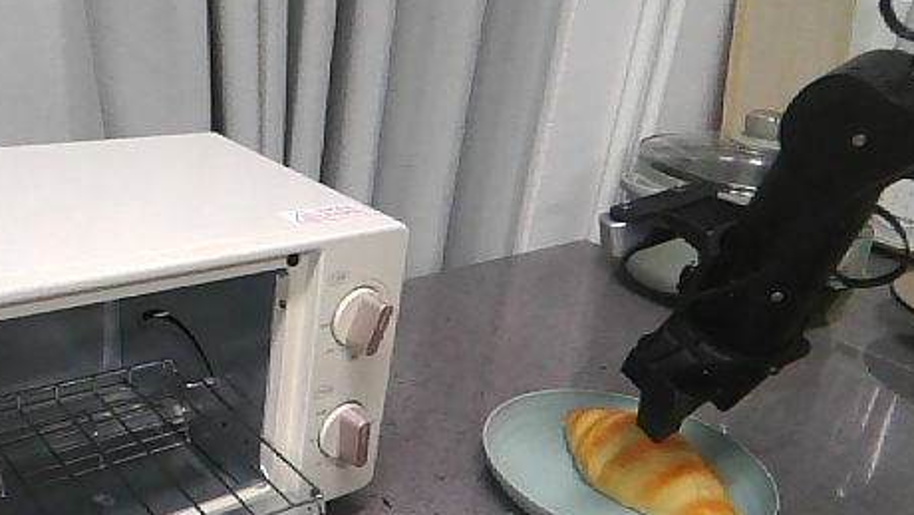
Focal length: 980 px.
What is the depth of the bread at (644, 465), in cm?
66.6
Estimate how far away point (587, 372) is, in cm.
84.6
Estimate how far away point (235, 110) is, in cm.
80.4
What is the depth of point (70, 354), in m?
0.664
